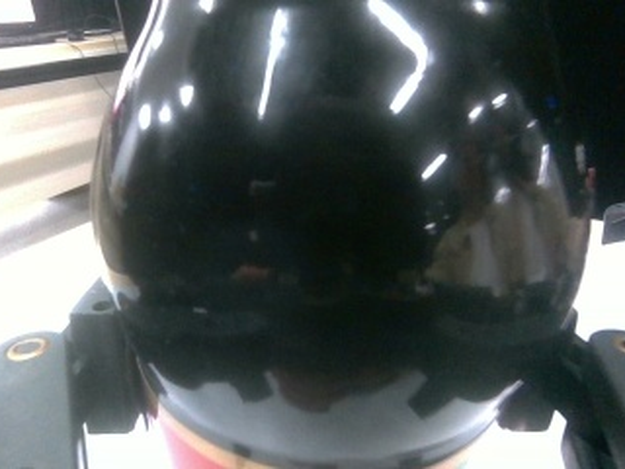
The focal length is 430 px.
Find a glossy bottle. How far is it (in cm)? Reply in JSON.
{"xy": [340, 196], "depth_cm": 5.2}
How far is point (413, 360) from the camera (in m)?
0.059
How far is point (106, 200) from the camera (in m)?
0.064
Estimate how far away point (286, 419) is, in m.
0.065
